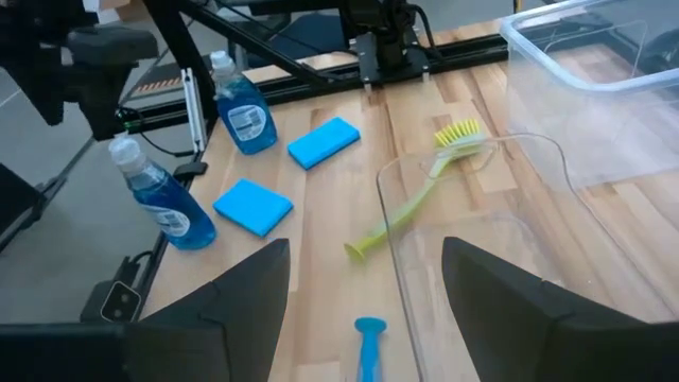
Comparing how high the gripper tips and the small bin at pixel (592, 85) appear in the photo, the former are lower.
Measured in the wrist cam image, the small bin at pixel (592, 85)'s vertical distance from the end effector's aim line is 0.039 m up.
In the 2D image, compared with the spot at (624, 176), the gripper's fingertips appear lower.
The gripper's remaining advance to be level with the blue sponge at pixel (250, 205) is 0.341 m.
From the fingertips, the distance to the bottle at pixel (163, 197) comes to 0.355 m.
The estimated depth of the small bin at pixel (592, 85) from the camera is 0.291 m.
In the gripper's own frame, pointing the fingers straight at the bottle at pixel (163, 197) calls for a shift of 0.211 m to the left and 0.089 m down.
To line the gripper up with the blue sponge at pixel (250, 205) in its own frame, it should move 0.130 m to the left and 0.127 m down.
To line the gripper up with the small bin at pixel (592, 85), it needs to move 0.209 m to the right.
